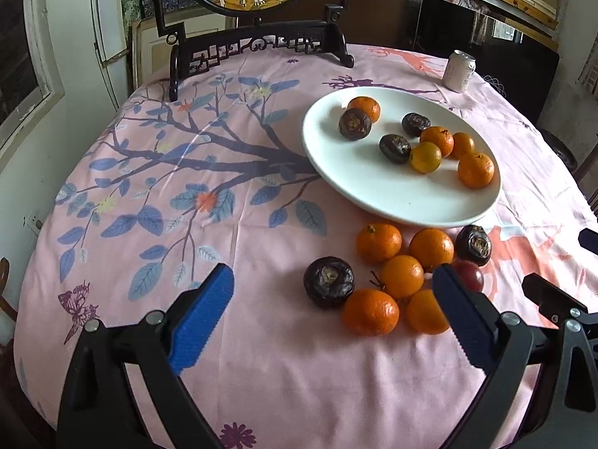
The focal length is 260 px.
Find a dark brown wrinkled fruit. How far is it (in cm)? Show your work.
Pixel: (353, 123)
Endpoints: (341, 117), (369, 132)
Size in pixels = sqrt((369 - 341)^2 + (132 - 117)^2) = 32 px
Real size: about 3.9 cm
Depth = focal length * real size / size in pixels = 260 * 3.9 / 32 = 31.7 cm
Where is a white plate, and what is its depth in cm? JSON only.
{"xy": [392, 191], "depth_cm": 26.4}
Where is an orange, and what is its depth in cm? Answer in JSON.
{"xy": [369, 311], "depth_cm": 15.4}
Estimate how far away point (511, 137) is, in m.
0.388
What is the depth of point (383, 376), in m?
0.149
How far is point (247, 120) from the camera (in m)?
0.336
